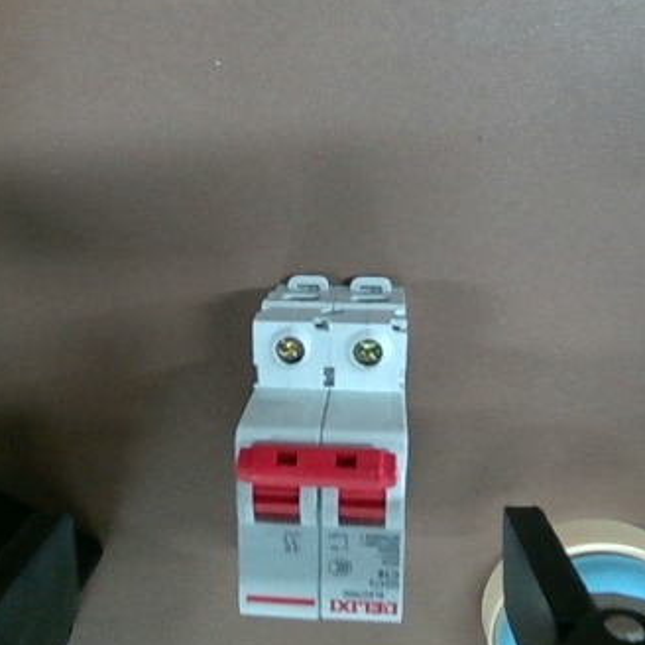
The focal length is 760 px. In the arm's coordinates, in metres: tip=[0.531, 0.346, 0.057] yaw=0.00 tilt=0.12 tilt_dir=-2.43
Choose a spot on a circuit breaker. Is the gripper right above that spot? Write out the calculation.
Circuit breaker: at (325, 453)
Spot straight below the gripper: (288, 525)
Gap right in the picture ~ 0.009 m
Gap up in the picture ~ 0.021 m
Picture right, in the arm's axes = (cos(yaw), sin(yaw)) = (cos(0.00), sin(0.00)) = (1.000, 0.000)
Picture up, in the arm's axes = (-sin(yaw), cos(yaw)) = (0.000, 1.000)
Move = gap right * picture right + gap up * picture up = 0.009 * (1.000, 0.000) + 0.021 * (0.000, 1.000) = (0.009, 0.021) m
New position = tip + move = (0.531, 0.346) + (0.009, 0.021) = (0.540, 0.367) m
Length of the move = sqrt(0.009**2 + 0.021**2) = 0.023 m
Lined up (within 0.02 m)? 0.023 >= 0.02, so no
